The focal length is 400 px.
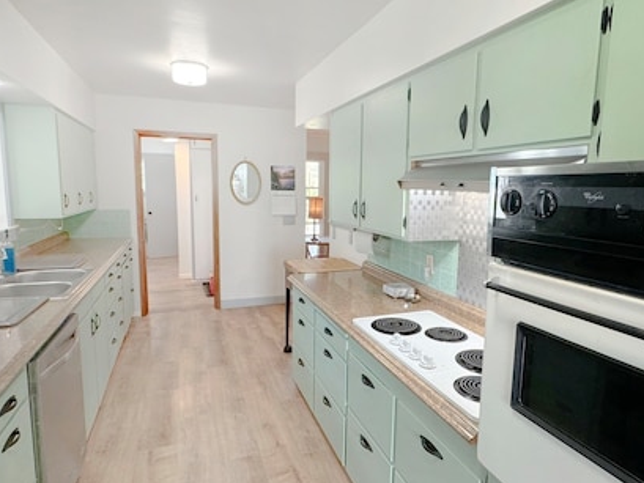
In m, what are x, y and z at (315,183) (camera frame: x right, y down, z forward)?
(-0.11, -1.24, 8.55)

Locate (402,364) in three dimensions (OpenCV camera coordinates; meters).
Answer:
(0.30, 0.46, 1.50)

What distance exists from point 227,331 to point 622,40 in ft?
13.2

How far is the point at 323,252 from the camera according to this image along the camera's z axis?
6.32m

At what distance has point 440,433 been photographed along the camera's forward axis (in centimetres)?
129

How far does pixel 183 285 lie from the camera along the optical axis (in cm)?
614

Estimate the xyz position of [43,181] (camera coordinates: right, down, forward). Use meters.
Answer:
(-2.12, -0.46, 3.15)

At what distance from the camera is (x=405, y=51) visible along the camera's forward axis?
6.29ft

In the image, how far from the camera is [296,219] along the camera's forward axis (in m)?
5.16

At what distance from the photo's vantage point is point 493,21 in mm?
1364

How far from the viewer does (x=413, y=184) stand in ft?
5.99

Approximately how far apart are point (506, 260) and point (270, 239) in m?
4.32

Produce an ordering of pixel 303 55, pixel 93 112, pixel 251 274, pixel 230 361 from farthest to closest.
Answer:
pixel 251 274 > pixel 93 112 > pixel 230 361 > pixel 303 55

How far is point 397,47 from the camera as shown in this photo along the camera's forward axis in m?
1.99

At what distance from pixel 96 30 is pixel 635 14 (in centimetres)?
280

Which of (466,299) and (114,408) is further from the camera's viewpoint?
(114,408)

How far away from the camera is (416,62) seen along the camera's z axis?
71.7 inches

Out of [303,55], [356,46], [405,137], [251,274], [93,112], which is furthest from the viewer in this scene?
[251,274]

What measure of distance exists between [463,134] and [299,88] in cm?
234

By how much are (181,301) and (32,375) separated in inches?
150

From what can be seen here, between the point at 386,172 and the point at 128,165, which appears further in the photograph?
the point at 128,165

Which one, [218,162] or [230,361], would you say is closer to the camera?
[230,361]

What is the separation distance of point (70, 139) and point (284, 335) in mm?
2588
